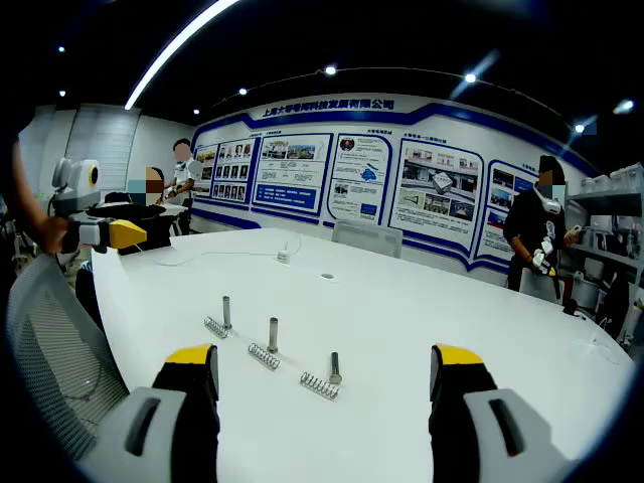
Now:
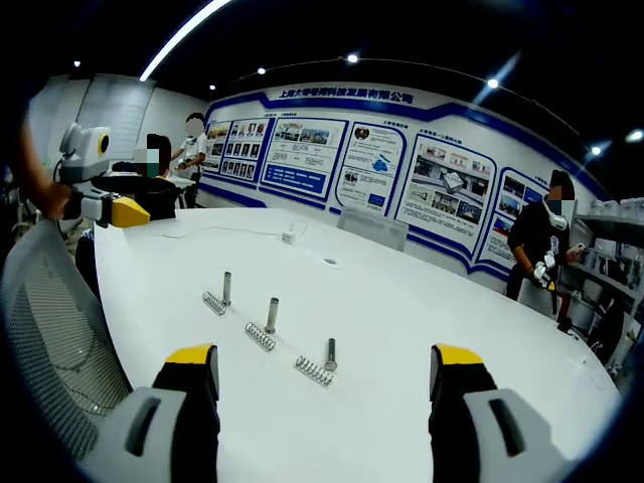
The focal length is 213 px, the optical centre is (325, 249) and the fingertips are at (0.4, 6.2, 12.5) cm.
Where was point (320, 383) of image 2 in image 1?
[326, 397]
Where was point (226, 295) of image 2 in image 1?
[227, 319]
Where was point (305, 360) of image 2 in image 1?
[309, 376]
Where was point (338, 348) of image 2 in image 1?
[341, 361]
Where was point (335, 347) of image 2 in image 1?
[338, 360]
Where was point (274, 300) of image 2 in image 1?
[273, 320]
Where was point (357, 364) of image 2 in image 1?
[360, 374]
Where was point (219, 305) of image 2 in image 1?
[221, 329]
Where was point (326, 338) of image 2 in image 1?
[329, 352]
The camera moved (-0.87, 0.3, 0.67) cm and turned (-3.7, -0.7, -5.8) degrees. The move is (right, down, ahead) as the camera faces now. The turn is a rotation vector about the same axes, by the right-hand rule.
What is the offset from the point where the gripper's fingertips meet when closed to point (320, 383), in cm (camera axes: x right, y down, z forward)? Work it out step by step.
Match in image 1: (326, 397)
Lens distortion: too large to triangulate
Depth ≈ 22.3 cm
Right of the camera ≈ -0.6 cm
Down from the camera ≈ 16.5 cm
From the fingertips = (right, down, depth) - fingertips = (-0.6, 16.5, 22.3) - (0.4, 6.2, 12.5) = (-1.0, 10.3, 9.8) cm
Would closing now pinch that exact spot? no
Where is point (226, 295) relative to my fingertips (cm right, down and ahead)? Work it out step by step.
Match in image 1: (227, 319)
Lens distortion: too large to triangulate
Depth ≈ 31.4 cm
Right of the camera ≈ -16.1 cm
Down from the camera ≈ 7.5 cm
From the fingertips = (right, down, depth) - fingertips = (-16.1, 7.5, 31.4) - (0.4, 6.2, 12.5) = (-16.5, 1.3, 18.9) cm
Would closing now pinch that exact spot? no
